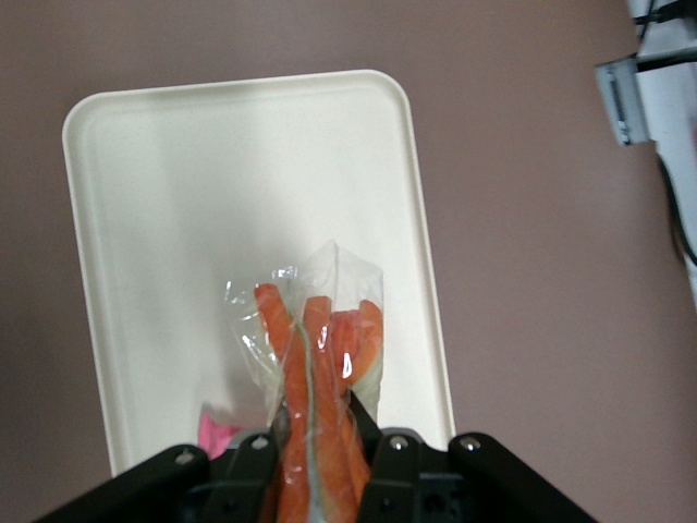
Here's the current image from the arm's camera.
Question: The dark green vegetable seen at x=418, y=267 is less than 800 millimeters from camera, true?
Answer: No dark green vegetable visible

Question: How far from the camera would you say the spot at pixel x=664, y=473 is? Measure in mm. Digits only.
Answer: 382

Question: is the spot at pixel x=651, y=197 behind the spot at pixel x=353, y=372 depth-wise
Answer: Yep

